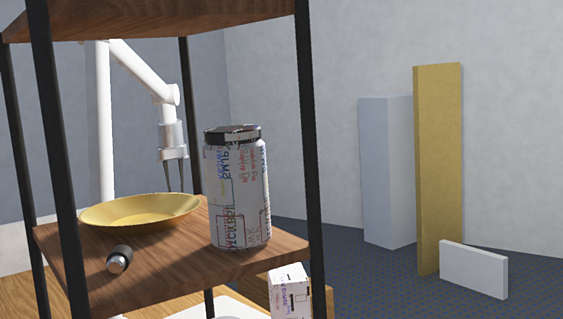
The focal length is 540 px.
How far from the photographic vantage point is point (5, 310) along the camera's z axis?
120.3 centimetres

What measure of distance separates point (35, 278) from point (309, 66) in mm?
517

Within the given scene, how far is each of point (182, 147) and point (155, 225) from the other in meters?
0.806

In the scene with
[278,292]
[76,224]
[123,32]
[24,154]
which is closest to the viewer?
[76,224]

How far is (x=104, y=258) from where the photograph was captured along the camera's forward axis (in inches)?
24.75

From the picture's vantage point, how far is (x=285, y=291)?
89.0 centimetres

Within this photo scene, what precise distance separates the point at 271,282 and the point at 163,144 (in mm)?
668

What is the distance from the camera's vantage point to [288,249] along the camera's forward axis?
24.20 inches

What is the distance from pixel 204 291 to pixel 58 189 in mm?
520

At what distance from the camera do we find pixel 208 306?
3.092 feet

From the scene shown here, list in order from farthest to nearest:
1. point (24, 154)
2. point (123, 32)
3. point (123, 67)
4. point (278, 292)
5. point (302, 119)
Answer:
point (123, 67) > point (278, 292) > point (24, 154) > point (123, 32) > point (302, 119)

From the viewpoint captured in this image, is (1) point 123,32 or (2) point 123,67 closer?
(1) point 123,32

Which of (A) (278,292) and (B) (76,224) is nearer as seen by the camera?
(B) (76,224)

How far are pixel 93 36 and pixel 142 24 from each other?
0.179m

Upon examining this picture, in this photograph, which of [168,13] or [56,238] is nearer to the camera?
[168,13]

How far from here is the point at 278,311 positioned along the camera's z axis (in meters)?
0.894

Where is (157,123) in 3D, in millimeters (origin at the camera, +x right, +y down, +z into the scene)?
(-331, -96, 1447)

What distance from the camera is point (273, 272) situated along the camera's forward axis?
934 mm

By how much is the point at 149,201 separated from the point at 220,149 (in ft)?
0.877

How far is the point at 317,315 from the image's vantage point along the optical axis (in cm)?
63.1

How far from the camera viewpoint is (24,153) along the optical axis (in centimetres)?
76.3

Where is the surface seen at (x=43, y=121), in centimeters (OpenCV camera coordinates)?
(-20.0, -3.1, 45.7)

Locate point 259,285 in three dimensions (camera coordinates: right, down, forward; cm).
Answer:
(-9.2, 53.6, 231.9)
